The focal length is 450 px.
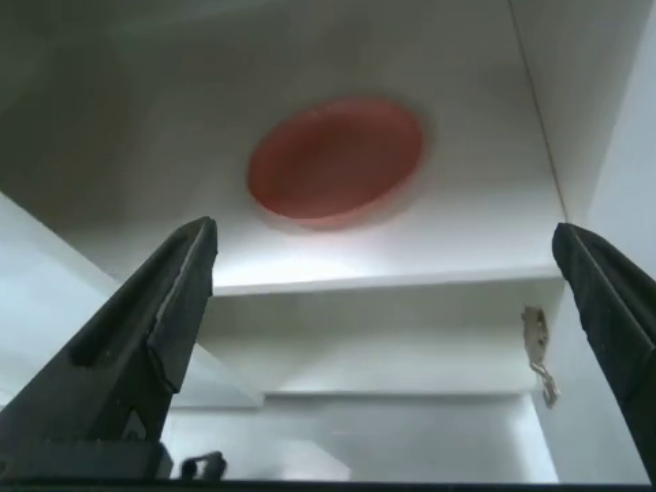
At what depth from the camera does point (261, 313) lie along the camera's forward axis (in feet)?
2.25

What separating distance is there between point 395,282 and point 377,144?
15.3 cm

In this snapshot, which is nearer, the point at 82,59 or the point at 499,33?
the point at 499,33

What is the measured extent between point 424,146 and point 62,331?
36.0 centimetres

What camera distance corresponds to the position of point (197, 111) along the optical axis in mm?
563

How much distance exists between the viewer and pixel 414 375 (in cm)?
56.1

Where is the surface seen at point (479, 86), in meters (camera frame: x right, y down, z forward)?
(0.152, -0.160, 0.432)

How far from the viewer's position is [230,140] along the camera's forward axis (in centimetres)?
50.6

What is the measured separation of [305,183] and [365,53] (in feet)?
0.70

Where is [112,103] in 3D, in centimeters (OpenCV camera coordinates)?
(-30.3, -20.2, 63.8)

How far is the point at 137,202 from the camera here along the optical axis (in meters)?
0.49

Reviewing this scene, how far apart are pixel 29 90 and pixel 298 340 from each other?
0.60 m

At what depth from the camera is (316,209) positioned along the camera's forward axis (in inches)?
15.13

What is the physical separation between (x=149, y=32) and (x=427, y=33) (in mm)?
470

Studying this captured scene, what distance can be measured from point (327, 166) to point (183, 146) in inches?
7.97

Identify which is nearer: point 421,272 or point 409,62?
point 421,272

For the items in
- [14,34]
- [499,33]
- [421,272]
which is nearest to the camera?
[421,272]

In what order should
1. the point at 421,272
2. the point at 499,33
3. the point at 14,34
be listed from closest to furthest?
the point at 421,272 < the point at 499,33 < the point at 14,34

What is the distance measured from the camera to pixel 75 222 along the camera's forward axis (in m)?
0.51

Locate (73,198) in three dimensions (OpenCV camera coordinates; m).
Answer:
(-0.299, -0.056, 0.535)

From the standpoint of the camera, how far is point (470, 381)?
0.53 metres

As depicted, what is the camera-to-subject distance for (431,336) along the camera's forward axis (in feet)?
1.91

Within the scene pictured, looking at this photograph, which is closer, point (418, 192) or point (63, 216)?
point (418, 192)
